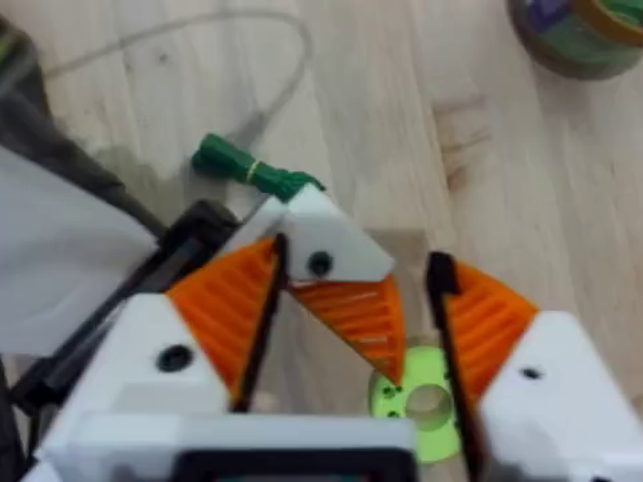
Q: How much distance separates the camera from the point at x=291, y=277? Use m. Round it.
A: Maybe 0.21 m.
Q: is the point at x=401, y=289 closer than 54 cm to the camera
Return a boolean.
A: true
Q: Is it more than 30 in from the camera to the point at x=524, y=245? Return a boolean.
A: false
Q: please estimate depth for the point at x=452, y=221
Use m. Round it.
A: It's 0.40 m away.
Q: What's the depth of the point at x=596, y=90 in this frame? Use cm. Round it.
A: Looks like 40 cm.
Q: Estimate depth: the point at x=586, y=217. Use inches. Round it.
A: Somewhere near 16 in.
